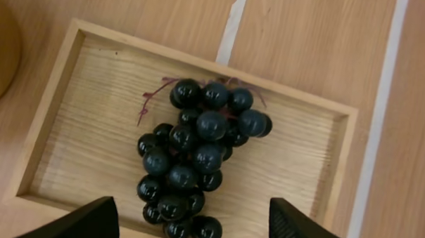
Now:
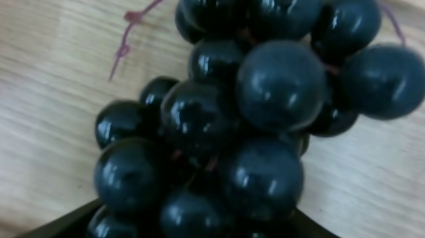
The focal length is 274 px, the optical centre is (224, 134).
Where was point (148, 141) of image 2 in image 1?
[163, 148]
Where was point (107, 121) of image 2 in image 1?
[143, 142]
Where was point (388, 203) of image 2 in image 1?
[276, 181]
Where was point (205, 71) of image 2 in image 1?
[184, 120]
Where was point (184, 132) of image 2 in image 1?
[179, 142]
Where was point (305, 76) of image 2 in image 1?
[218, 122]
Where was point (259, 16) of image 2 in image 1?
[205, 99]
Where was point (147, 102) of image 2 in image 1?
[157, 134]
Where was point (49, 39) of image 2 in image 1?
[104, 106]
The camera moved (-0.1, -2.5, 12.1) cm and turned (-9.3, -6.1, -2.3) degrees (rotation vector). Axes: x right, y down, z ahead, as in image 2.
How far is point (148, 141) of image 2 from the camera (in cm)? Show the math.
In image 1: (163, 148)
Lens distortion: small
With the camera's turn undone = (163, 148) rotated by (9.3, 6.1, 2.3) degrees = (193, 102)
Parallax in x = 193 - 148 = 45 px
Pixels from centre = 193 - 224 = -31 px
Depth = (focal length × move right - pixels from centre × move ahead) / parallax = (274 × (-0.1) - (-31) × 12.1) / 45 = (-27.4 - (-375.1)) / 45 = 347.7 / 45 = 7.7 cm
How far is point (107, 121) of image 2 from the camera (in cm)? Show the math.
In image 1: (143, 142)
Lens distortion: small
With the camera's turn undone = (143, 142) rotated by (9.3, 6.1, 2.3) degrees = (174, 95)
Parallax in x = 174 - 107 = 67 px
Pixels from centre = 174 - 224 = -50 px
Depth = (focal length × move right - pixels from centre × move ahead) / parallax = (274 × (-0.1) - (-50) × 12.1) / 67 = (-27.4 - (-605)) / 67 = 577.6 / 67 = 8.6 cm
